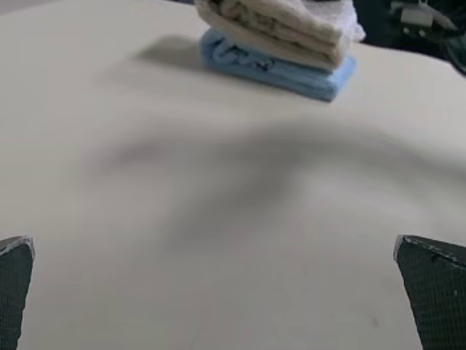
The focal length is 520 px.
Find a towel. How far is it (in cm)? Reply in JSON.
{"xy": [227, 57], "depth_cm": 53.6}
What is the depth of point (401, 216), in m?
0.325
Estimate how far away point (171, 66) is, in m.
0.534
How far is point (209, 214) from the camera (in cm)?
28.9
